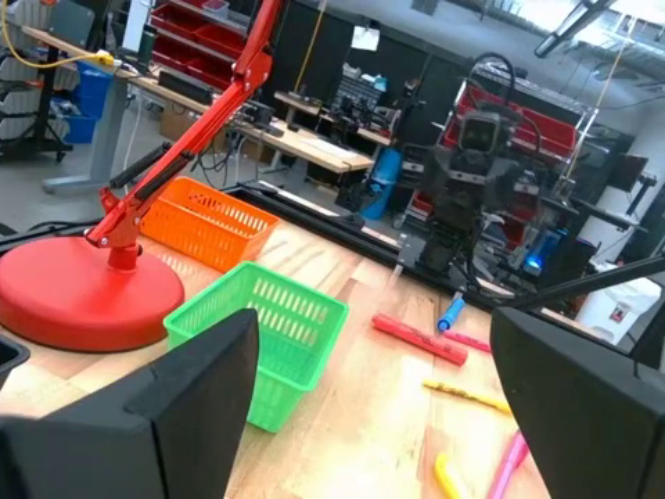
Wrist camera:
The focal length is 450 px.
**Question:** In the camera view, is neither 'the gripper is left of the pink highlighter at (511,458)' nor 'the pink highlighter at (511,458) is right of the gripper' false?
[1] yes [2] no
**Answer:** [1] yes

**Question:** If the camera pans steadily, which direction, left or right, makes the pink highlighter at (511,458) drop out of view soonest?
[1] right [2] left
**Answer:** [2] left

